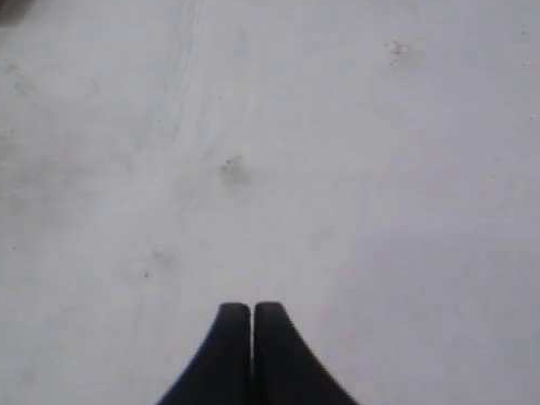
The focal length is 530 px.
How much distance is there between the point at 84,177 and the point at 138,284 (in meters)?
0.075

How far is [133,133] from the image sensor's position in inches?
11.82

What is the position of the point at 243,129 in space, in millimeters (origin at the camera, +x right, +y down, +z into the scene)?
(-15, -42, 305)

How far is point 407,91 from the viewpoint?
0.328 meters

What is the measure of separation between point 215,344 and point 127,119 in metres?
0.237

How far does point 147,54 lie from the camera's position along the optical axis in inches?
13.76

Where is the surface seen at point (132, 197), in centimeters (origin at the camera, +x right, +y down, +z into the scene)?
(-7.0, -0.3, 27.0)

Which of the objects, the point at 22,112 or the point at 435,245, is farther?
the point at 22,112

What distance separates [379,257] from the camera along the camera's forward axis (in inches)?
9.83

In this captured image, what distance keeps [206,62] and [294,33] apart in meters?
0.067

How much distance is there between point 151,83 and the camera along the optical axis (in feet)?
1.083

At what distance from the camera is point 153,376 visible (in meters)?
0.212

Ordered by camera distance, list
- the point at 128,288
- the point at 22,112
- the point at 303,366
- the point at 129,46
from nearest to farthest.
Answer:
the point at 303,366
the point at 128,288
the point at 22,112
the point at 129,46

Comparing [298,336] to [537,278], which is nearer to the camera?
[298,336]

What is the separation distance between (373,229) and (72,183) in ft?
0.510

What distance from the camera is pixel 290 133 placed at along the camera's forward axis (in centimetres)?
30.2

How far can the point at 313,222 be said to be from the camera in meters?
0.262

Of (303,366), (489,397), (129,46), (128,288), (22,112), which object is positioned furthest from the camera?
(129,46)

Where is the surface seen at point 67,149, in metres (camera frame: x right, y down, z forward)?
(-0.112, -0.030, 0.292)

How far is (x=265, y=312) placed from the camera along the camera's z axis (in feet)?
0.356

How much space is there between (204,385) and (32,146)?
250mm

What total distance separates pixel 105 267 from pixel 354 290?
0.371 feet

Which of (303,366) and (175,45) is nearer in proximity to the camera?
(303,366)
